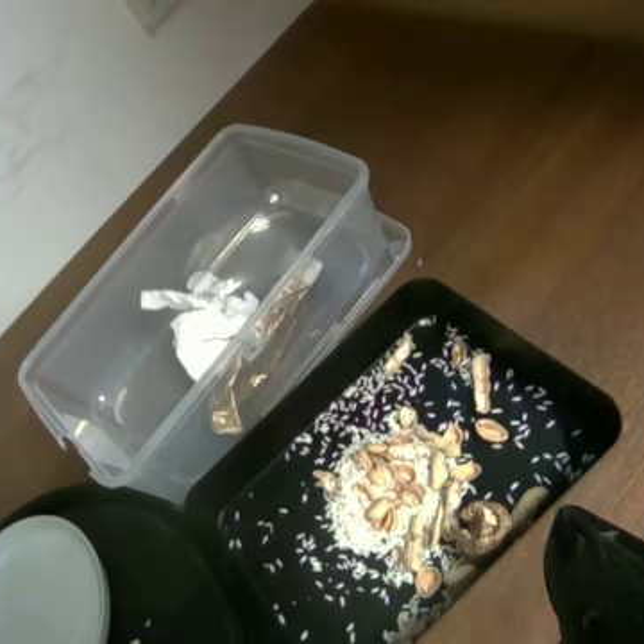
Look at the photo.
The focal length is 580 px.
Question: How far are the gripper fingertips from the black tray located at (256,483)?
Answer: 39.0 cm

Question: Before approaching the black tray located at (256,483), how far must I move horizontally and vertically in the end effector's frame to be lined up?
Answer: 0.9 cm left and 24.5 cm down

